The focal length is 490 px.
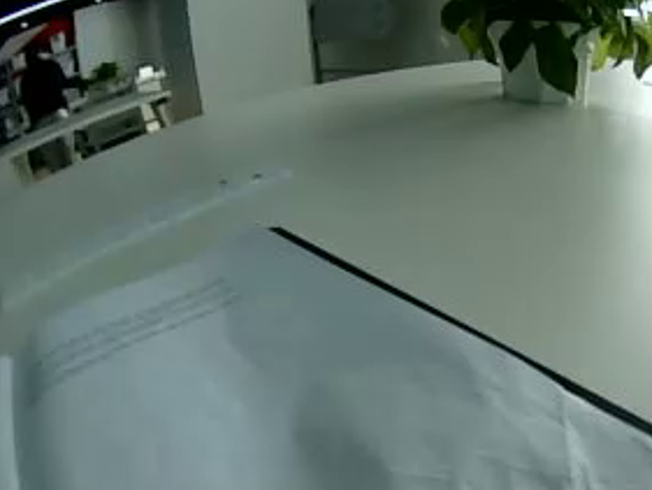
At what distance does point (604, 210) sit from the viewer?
297 millimetres

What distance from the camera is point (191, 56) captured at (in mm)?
2527

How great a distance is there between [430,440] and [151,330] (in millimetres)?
154

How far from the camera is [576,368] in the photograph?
17.0 centimetres

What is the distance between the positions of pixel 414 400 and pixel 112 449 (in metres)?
0.12

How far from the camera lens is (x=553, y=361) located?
176 mm

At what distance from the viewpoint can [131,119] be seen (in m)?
3.80

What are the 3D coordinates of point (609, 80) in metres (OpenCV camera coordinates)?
(0.577, -0.385, 0.889)

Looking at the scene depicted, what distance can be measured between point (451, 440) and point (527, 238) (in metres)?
0.17

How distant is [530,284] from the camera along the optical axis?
23.0 centimetres

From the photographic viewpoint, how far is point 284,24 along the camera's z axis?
9.008ft

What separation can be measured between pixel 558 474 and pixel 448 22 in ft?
2.44

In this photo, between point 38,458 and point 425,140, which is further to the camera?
point 425,140

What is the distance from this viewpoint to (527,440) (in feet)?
0.43

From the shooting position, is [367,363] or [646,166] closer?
[367,363]

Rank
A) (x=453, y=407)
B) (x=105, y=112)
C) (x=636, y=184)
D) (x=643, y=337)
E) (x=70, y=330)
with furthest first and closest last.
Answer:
(x=105, y=112) → (x=636, y=184) → (x=70, y=330) → (x=643, y=337) → (x=453, y=407)

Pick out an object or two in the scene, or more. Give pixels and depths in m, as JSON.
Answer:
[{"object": "creased page", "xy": [305, 428], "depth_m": 0.159}]

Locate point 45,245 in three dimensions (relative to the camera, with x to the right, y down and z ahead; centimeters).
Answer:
(-29.9, -1.4, 45.6)
